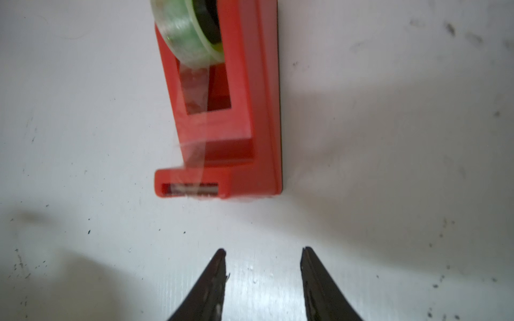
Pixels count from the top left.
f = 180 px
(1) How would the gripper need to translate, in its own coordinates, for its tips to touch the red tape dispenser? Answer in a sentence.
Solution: The hand-frame displacement from the fingertips to the red tape dispenser is 0.024m to the left, 0.098m up and 0.052m forward.
